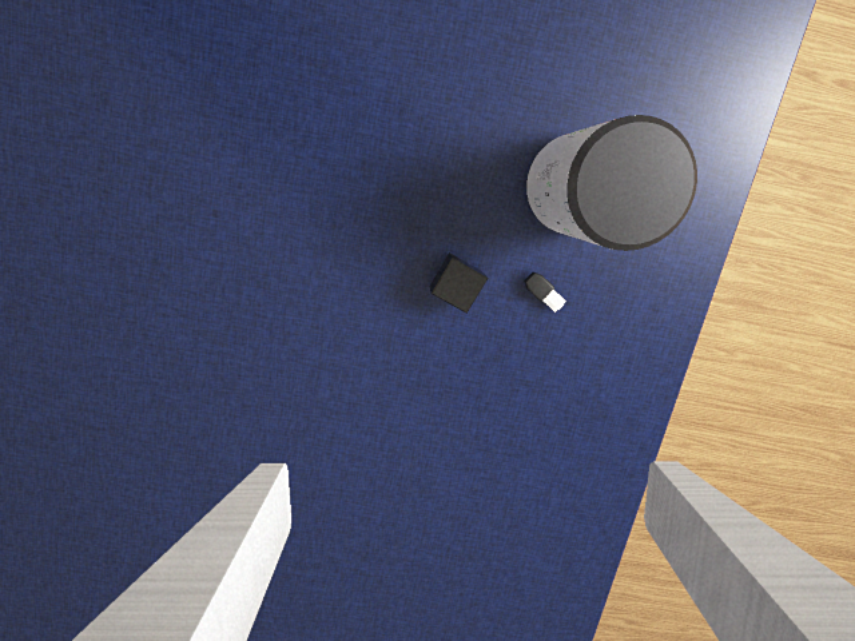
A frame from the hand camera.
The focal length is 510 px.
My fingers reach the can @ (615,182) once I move 9.5cm to the right, 7.7cm up and 18.3cm forward.
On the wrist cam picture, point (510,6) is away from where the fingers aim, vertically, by 19.8cm up.
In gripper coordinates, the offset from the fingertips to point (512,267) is 5.8cm to the right, 1.4cm up and 29.3cm forward.
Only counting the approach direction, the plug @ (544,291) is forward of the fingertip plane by 28.2cm.
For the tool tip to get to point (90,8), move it 23.8cm to the left, 19.3cm up and 27.9cm forward.
